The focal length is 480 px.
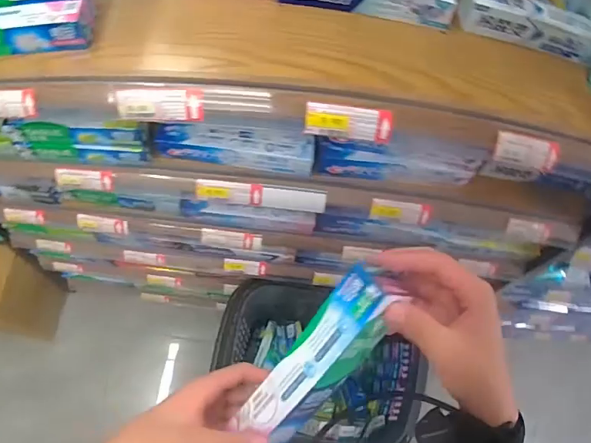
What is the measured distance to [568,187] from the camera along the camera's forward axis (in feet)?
2.27

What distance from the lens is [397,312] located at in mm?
339

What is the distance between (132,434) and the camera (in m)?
0.35

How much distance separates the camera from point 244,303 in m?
1.09

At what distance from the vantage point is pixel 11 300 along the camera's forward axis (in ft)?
3.64

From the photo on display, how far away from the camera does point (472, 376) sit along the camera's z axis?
1.079 feet

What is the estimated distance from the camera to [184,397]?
0.37 meters

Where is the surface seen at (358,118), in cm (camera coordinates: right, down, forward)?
(7.1, -10.7, 49.8)

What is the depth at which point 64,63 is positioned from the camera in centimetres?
47.2

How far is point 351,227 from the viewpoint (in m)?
0.83
